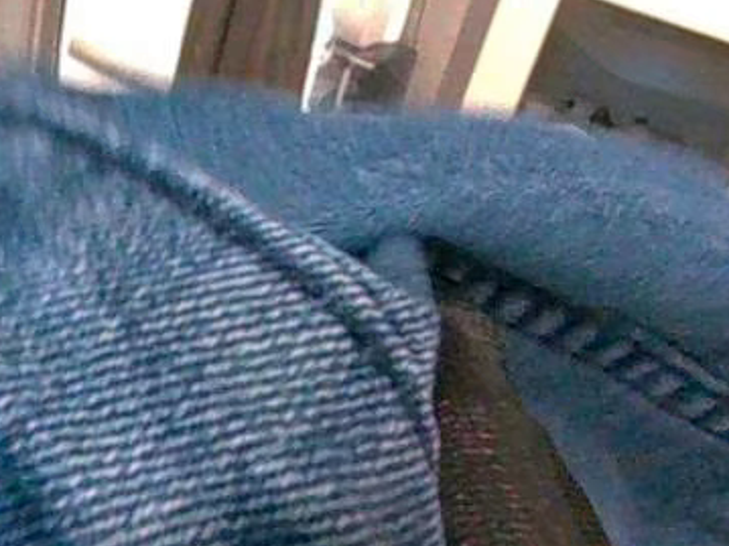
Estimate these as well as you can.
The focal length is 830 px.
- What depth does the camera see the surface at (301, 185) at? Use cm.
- The camera is 7.4 centimeters from the surface at (301, 185).
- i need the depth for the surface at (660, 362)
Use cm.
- Looks like 10.3 centimeters.
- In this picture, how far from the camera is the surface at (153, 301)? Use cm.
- Estimated at 6.1 centimeters.
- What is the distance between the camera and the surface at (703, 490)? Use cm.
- The depth is 11.3 centimeters.
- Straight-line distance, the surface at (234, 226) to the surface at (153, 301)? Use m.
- I get 0.008 meters.
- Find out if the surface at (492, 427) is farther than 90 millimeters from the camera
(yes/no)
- no
